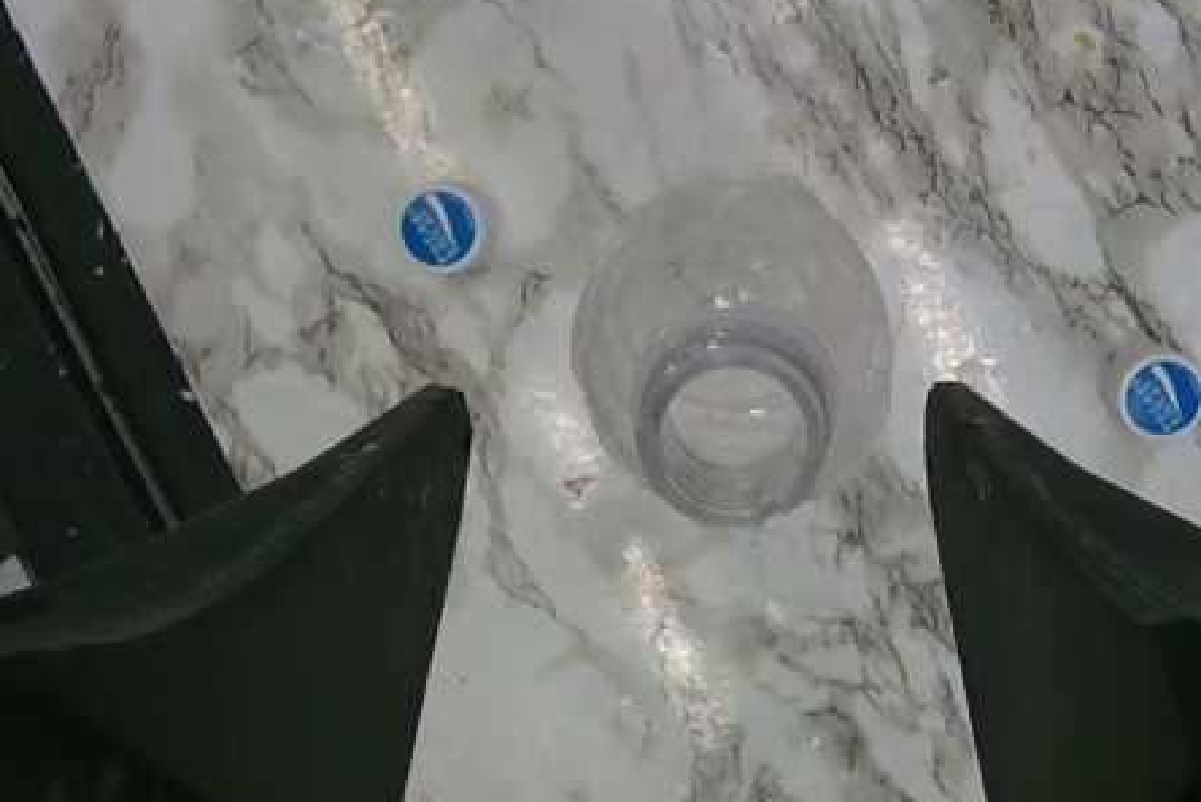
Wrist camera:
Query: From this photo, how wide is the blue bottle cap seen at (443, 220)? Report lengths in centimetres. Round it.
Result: 3
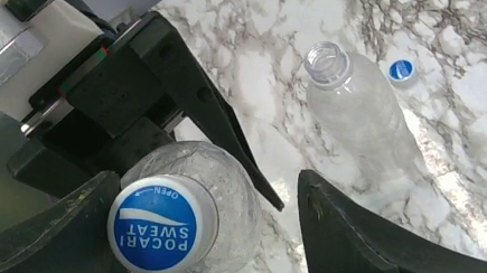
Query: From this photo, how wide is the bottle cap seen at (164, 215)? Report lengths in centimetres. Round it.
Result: 3
